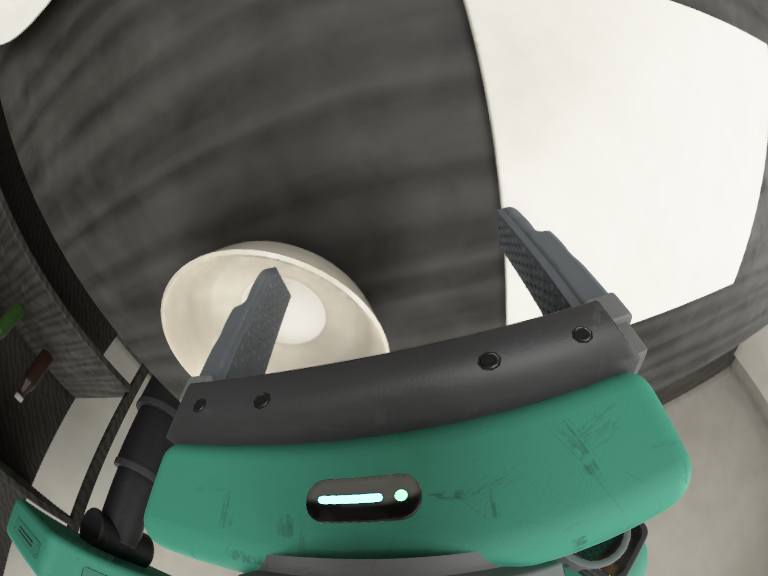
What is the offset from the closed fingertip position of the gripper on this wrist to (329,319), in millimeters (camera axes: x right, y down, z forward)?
(-39, 38, 66)

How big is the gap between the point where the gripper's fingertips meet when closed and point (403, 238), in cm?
4.4

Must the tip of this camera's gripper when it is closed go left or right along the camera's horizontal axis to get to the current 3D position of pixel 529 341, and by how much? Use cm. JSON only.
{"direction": "right", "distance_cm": 2.8}

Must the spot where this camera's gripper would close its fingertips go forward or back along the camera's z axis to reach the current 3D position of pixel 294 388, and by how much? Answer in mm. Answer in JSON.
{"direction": "back", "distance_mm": 86}

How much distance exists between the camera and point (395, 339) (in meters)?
0.241

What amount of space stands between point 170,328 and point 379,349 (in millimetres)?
137

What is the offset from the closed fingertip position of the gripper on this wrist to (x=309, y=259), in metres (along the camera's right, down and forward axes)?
(-0.038, 0.002, 0.000)

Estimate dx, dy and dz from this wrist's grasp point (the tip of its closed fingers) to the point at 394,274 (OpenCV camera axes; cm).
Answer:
(0.6, 0.7, 5.5)

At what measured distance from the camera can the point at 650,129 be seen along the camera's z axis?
0.448 ft

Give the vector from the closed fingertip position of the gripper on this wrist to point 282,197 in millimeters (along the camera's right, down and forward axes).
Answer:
(-61, -37, 22)

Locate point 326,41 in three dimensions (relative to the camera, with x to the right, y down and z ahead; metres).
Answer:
(-0.029, -0.125, 0.124)

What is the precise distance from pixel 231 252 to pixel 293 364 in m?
0.127

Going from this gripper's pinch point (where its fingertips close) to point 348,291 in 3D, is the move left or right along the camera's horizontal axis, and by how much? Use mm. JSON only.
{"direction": "left", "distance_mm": 18}

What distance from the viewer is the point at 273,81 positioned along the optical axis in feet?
0.442

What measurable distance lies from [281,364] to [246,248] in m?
0.127

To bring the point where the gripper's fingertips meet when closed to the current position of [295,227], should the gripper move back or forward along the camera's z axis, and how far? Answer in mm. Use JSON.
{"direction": "forward", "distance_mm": 34}

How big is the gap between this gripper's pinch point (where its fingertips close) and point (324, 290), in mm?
65

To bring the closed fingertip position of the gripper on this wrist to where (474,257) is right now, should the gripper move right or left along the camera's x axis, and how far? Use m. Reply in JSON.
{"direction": "right", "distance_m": 0.058}

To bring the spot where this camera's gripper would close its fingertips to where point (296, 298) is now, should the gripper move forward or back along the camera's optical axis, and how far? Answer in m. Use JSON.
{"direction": "forward", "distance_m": 0.057}

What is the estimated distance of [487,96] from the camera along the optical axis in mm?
138
